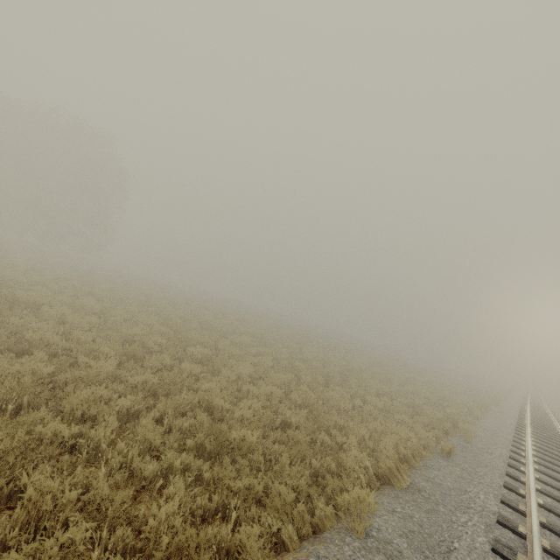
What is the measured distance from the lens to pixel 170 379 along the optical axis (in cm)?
712

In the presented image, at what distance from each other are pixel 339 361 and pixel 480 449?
34.2 feet

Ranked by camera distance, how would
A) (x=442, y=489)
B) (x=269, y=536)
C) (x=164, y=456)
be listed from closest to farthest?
(x=269, y=536)
(x=164, y=456)
(x=442, y=489)

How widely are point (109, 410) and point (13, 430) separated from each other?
1542 millimetres

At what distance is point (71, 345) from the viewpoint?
7625 mm

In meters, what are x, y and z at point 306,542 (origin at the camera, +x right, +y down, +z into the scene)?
(0.35, 3.47, 3.70)

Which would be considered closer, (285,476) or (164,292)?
(285,476)

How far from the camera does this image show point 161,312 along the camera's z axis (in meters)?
16.3

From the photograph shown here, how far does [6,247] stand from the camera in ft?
78.4

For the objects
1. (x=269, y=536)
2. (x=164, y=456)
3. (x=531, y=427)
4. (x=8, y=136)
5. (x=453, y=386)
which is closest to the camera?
(x=269, y=536)

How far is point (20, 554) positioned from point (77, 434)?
2103 mm

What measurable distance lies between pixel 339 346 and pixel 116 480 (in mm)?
27359

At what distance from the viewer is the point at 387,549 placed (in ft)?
12.1

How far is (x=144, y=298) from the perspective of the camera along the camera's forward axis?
773 inches

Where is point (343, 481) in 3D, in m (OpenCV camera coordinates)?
(1.16, 3.69, 5.12)

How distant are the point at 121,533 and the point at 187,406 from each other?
11.8 ft

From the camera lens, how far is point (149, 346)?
9.45 meters

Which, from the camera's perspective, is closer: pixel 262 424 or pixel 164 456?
pixel 164 456

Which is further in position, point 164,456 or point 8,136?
point 8,136

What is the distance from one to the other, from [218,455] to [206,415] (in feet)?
4.63

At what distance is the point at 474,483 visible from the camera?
6.41m

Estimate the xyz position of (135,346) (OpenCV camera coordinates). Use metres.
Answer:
(-4.44, 2.03, 8.59)
